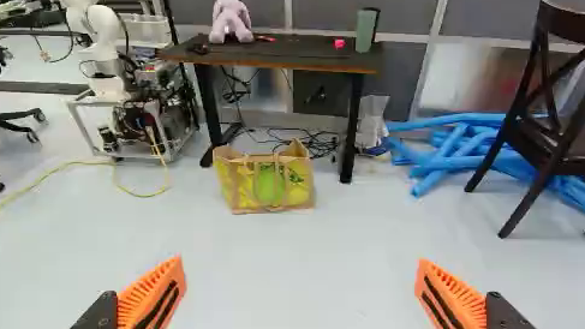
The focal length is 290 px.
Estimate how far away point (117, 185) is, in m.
1.70
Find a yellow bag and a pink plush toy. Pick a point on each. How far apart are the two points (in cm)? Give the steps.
Yellow bag: at (232, 184), depth ≈ 146.6 cm
Pink plush toy: at (230, 17), depth ≈ 155.4 cm
Gap across the image ≈ 91.7 cm
Depth gap = 155.4 − 146.6 = 8.8 cm
Distance = √(gap across the image² + depth gap²) = √(91.7² + 8.8²) = 92.1 cm
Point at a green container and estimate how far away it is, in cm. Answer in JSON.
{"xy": [365, 33], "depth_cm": 140.0}
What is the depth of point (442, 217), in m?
1.48
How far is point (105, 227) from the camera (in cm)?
142.8
